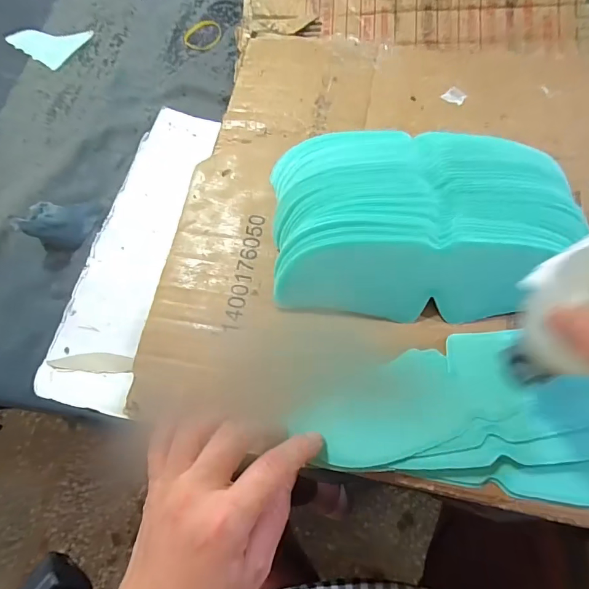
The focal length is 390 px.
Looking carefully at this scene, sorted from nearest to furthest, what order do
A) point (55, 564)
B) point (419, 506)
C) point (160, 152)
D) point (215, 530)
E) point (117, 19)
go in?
point (215, 530)
point (55, 564)
point (160, 152)
point (117, 19)
point (419, 506)

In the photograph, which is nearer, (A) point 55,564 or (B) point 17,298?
(A) point 55,564

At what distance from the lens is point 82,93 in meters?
0.429

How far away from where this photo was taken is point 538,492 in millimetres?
263

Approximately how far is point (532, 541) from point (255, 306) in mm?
487

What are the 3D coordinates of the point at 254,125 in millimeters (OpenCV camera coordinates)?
(-40, -167, 388)

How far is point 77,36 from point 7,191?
8.71 inches

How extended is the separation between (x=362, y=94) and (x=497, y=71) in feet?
0.443

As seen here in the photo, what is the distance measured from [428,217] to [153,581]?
0.288m

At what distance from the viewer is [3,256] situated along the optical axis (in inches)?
14.13

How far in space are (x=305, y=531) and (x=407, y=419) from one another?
764 mm

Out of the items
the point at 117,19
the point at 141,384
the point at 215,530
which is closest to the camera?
the point at 215,530

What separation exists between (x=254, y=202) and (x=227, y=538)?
0.843ft

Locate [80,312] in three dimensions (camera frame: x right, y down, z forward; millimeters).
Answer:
(-184, 15, 339)

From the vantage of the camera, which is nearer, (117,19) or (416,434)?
(416,434)

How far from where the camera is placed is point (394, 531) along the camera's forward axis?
85.9cm

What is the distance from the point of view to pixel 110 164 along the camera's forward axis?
39.4 centimetres

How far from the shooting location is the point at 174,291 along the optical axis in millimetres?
331

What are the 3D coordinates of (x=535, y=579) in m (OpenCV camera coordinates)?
(0.296, 0.350, 0.484)

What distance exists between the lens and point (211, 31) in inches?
17.54

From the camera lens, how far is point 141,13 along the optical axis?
47.0 cm

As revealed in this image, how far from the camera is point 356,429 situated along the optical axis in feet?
0.918

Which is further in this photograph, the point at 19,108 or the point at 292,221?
the point at 19,108
